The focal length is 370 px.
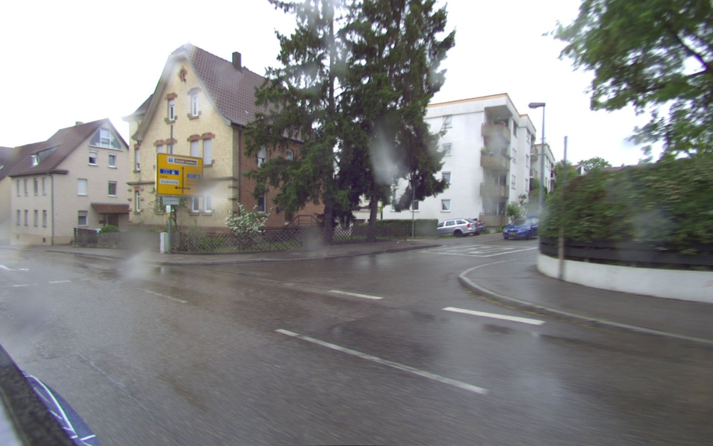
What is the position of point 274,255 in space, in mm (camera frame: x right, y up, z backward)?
(-3454, -1463, -16653)

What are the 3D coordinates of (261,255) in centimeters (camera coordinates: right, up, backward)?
(-408, -149, -1687)

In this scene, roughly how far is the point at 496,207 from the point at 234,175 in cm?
2966

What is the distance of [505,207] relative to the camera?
1483 inches

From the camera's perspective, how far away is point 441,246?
839 inches

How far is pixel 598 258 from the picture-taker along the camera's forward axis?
7.65 metres

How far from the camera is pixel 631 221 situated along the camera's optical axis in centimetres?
664

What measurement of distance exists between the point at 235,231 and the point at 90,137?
1130 inches

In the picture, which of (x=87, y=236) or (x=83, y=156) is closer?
(x=87, y=236)

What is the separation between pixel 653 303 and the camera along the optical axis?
632 cm

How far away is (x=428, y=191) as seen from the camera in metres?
22.1

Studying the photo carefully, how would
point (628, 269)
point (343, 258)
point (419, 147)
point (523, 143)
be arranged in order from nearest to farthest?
point (628, 269)
point (343, 258)
point (419, 147)
point (523, 143)

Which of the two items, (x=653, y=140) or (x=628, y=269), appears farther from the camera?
(x=653, y=140)

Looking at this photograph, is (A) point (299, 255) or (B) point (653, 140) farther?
(A) point (299, 255)

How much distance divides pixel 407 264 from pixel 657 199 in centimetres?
779

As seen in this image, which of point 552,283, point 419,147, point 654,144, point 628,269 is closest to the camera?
point 628,269

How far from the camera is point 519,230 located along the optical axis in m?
25.7

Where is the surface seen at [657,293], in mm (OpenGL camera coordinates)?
(5217, -1180, -6298)

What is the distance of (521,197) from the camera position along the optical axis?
3605cm

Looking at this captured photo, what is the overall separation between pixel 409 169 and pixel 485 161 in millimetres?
15058

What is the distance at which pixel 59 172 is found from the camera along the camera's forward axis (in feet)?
112

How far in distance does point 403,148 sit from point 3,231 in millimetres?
47380

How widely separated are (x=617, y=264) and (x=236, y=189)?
1985 centimetres
